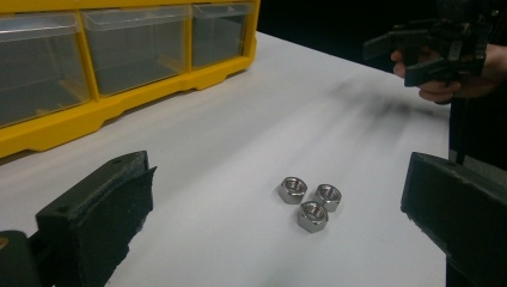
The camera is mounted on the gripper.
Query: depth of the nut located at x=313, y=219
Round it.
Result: It's roughly 20 centimeters from the lens.
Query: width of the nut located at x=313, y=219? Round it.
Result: 2 centimeters or so.
